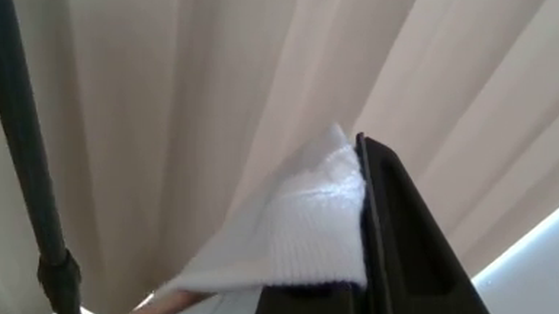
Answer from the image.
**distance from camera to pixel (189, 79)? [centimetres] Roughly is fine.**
65 cm

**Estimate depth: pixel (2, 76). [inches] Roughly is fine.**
11 in

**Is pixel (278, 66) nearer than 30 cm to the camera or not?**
no

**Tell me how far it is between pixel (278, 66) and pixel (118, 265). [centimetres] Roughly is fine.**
57 cm

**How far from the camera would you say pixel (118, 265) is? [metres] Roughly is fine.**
0.97 m

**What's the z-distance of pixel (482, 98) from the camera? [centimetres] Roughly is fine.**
74 cm

